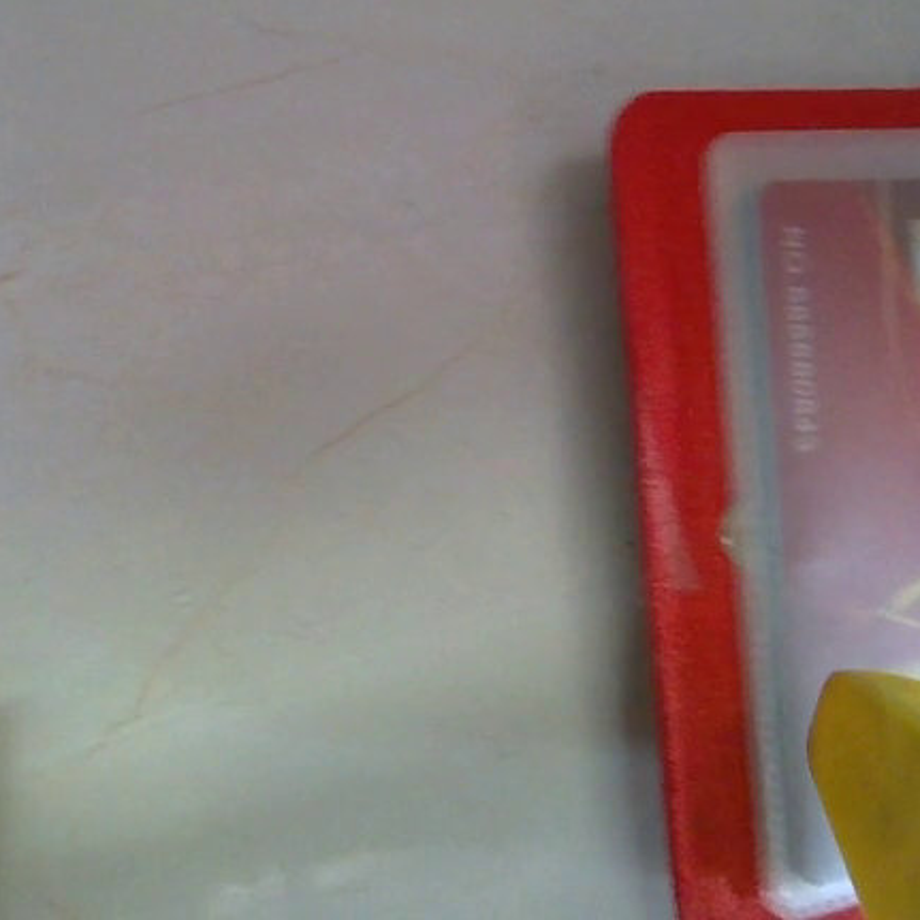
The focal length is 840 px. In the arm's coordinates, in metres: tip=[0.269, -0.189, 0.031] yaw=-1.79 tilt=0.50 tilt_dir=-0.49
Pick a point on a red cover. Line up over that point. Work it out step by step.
Red cover: pixel (669, 129)
Spot straight below the gripper: (371, 678)
Offset right in the picture ≈ 0.038 m
Offset up in the picture ≈ 0.069 m
Picture right, in the arm's axes = (cos(yaw), sin(yaw)) = (cos(-1.79), sin(-1.79)) = (-0.217, -0.976)
Picture up, in the arm's axes = (-sin(yaw), cos(yaw)) = (0.976, -0.217)
Move = offset right × picture right + offset up × picture up = 0.038 × (-0.217, -0.976) + 0.069 × (0.976, -0.217) = (0.059, -0.052) m
New position = tip + move = (0.269, -0.189) + (0.059, -0.052) = (0.328, -0.241) m
Length of the move = √(0.059² + (-0.052)²) = 0.079 m
Lined up before the move (within 0.02 m)? 0.079 ≥ 0.02, so no
